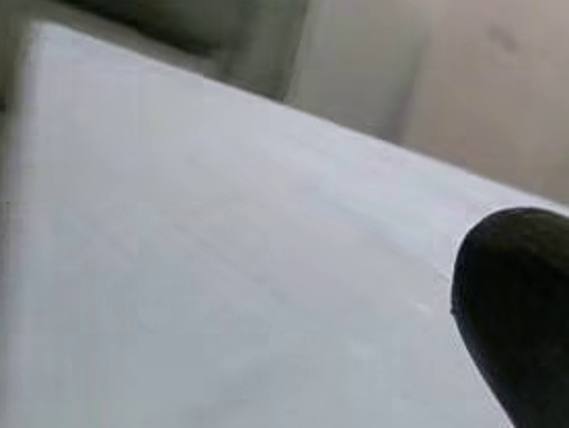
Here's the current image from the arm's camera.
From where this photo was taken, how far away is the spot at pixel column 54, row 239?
15.7 in
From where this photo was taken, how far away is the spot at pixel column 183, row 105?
30.7 in
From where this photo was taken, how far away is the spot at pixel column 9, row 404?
10.6 in
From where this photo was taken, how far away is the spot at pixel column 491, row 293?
3.9 in
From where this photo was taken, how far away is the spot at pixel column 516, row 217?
4.1 in
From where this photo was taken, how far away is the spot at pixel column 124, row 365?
12.9 in
